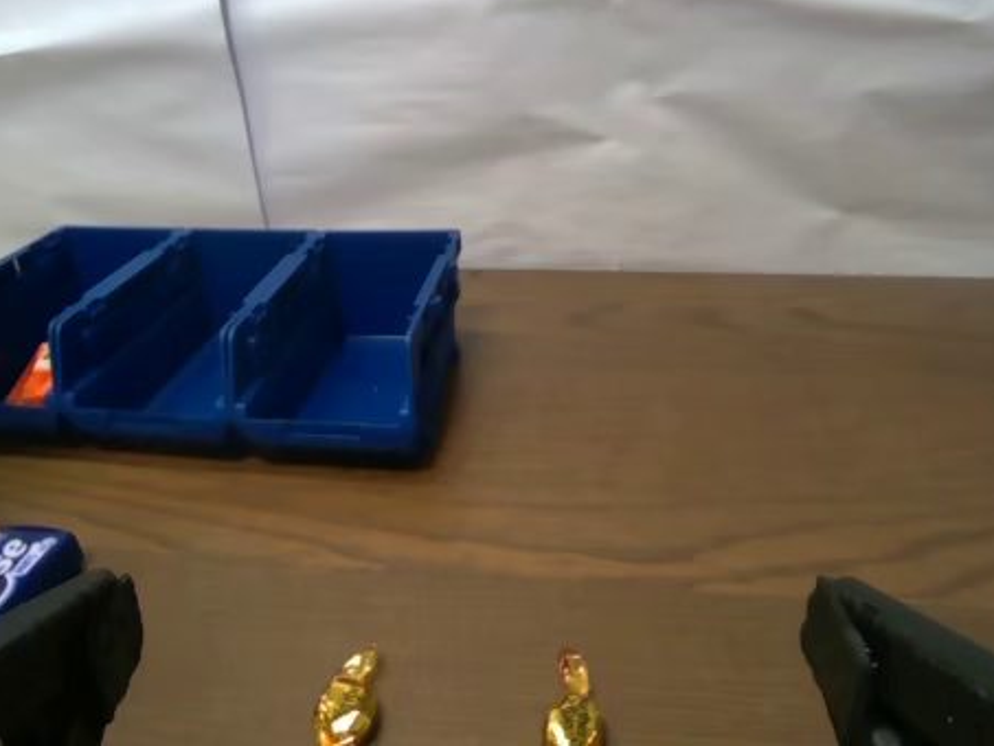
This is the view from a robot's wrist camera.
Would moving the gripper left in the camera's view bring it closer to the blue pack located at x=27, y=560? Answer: yes
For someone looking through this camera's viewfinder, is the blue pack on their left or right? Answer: left
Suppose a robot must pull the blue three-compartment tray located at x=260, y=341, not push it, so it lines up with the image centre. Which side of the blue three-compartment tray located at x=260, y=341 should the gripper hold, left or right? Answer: right
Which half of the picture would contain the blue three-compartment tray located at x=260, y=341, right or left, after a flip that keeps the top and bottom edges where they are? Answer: right
